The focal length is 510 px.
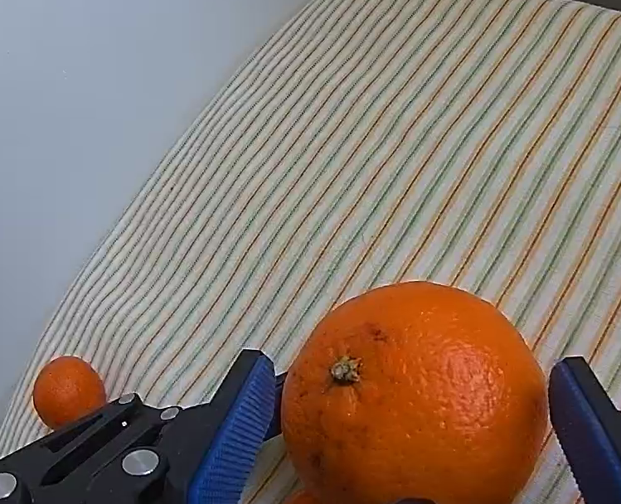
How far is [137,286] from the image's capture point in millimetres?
250

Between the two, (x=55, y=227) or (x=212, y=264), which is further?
(x=55, y=227)

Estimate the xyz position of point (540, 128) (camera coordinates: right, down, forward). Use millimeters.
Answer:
(85, -47, 173)

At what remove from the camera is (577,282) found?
143 millimetres

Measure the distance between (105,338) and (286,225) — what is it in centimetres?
11.5

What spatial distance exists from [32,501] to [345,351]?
0.08 metres

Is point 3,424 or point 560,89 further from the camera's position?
point 3,424

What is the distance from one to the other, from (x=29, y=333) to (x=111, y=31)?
178mm

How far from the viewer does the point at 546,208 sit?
0.16 meters

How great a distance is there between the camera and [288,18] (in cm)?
29.5

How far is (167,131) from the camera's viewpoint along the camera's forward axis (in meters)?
0.28

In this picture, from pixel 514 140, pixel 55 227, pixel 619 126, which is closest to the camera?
pixel 619 126

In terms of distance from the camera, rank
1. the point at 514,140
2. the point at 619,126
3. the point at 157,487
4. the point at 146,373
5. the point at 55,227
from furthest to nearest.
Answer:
1. the point at 55,227
2. the point at 146,373
3. the point at 514,140
4. the point at 619,126
5. the point at 157,487

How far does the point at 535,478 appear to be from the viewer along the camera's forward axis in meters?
0.13

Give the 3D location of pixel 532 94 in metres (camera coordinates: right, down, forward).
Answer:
(0.086, -0.063, 0.181)

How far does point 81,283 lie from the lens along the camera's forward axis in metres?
0.28

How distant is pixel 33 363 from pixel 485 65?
0.30 m

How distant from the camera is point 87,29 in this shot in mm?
226

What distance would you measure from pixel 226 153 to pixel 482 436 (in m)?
0.20

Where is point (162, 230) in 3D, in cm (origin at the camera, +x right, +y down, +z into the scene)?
(-7.7, -1.0, 25.8)

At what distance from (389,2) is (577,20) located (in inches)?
4.16

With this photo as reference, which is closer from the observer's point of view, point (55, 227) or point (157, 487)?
point (157, 487)

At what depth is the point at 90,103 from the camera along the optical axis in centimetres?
24.6
